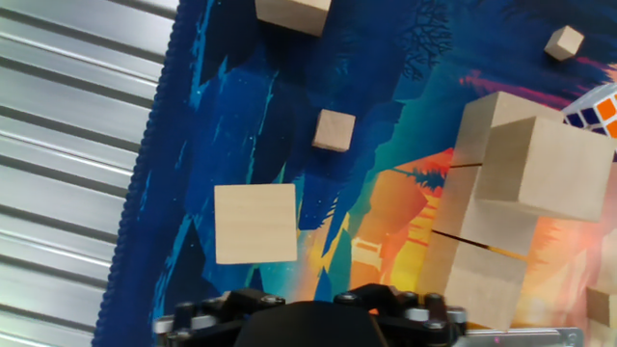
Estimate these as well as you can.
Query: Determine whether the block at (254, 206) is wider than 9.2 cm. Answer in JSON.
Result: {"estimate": false}
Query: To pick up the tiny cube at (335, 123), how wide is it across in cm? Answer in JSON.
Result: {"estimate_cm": 3.0}
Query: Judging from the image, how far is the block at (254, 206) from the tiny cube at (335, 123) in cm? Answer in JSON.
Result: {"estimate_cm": 10.0}
